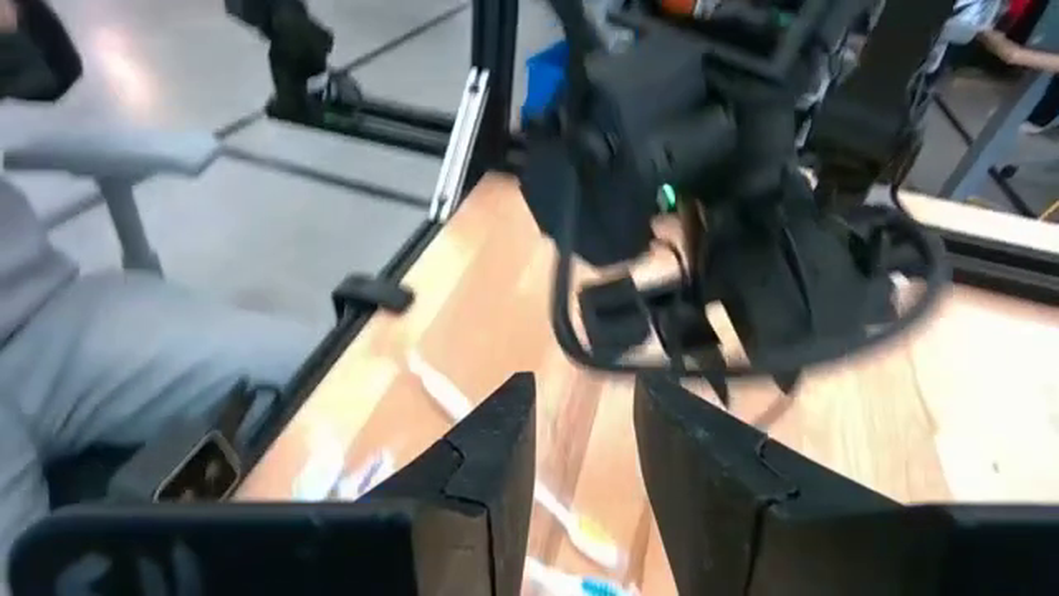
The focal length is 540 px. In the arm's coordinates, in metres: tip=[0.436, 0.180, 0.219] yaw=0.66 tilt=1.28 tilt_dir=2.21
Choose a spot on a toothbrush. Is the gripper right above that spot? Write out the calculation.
Toothbrush: at (589, 538)
Where the gripper would land: below the picture
Error right in the picture ≈ 0.037 m
Error up in the picture ≈ 0.080 m
Picture right, in the arm's axes = (cos(yaw), sin(yaw)) = (cos(0.66), sin(0.66)) = (0.790, 0.613)
Picture up, in the arm's axes = (-sin(yaw), cos(yaw)) = (-0.613, 0.790)
Move = error right × picture right + error up × picture up = 0.037 × (0.790, 0.613) + 0.080 × (-0.613, 0.790) = (-0.020, 0.086) m
New position = tip + move = (0.436, 0.180) + (-0.020, 0.086) = (0.416, 0.266) m
Length of the move = √((-0.020)² + 0.086²) = 0.088 m
Lined up (within 0.02 m)? 0.088 ≥ 0.02, so no
